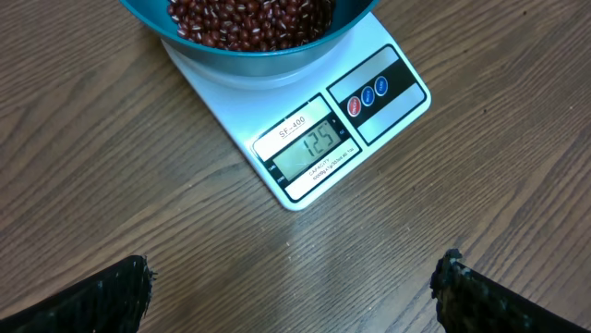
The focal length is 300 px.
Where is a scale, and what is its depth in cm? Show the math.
Location: (308, 119)
Edges: (227, 131), (376, 19)
Span in pixels = √((376 − 227)² + (131 − 19)²) = 186 px
Physical span ≈ 15.1 cm
Distance = focal length × physical span / span in pixels = 300 × 15.1 / 186 = 24.4 cm
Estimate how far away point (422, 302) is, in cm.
23.4
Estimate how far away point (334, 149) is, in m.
0.228
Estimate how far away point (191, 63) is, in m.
0.210
